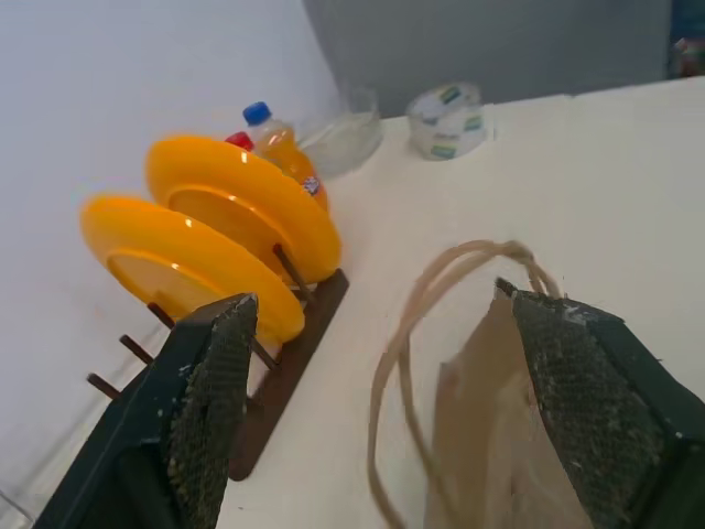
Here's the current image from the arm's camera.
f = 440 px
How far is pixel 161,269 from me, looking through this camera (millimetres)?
297 mm.
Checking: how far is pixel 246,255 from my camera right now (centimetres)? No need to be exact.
28 cm.
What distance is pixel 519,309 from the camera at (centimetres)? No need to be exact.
10 cm.
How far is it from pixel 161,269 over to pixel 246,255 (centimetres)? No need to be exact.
7 cm.
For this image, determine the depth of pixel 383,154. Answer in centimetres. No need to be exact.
62 cm.
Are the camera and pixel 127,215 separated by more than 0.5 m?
Nope.
